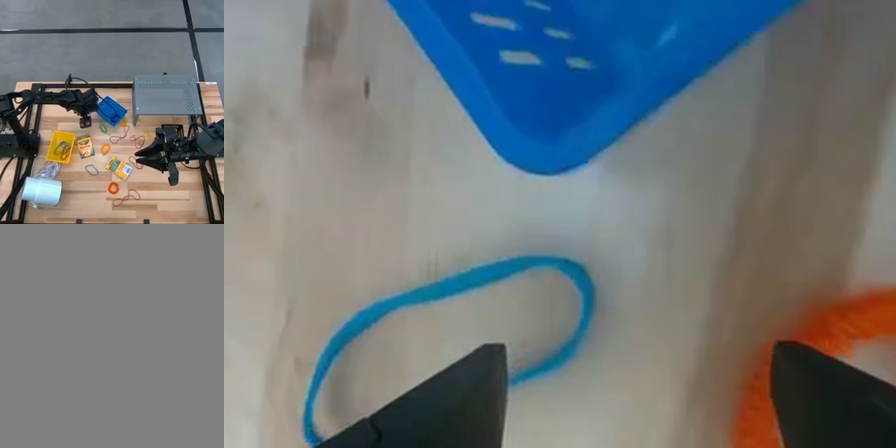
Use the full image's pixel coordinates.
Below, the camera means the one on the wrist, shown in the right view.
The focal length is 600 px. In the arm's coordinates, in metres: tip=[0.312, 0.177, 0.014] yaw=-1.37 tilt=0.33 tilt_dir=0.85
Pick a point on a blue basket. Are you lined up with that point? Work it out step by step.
Blue basket: pixel (588, 21)
Going straight down, the gripper lands at: (660, 339)
Gap right in the picture: about -0.015 m
Gap up in the picture: about 0.069 m
Picture right, in the arm's axes = (cos(yaw), sin(yaw)) = (cos(-1.37), sin(-1.37)) = (0.199, -0.980)
Picture up, in the arm's axes = (-sin(yaw), cos(yaw)) = (0.980, 0.199)
Move = gap right * picture right + gap up * picture up = -0.015 * (0.199, -0.980) + 0.069 * (0.980, 0.199) = (0.065, 0.028) m
Target = tip + move = (0.312, 0.177) + (0.065, 0.028) = (0.377, 0.205) m
Distance to move = sqrt(0.065^2 + 0.028^2) = 0.071 m
Lined up (within 0.02 m)? 0.071 >= 0.02, so no
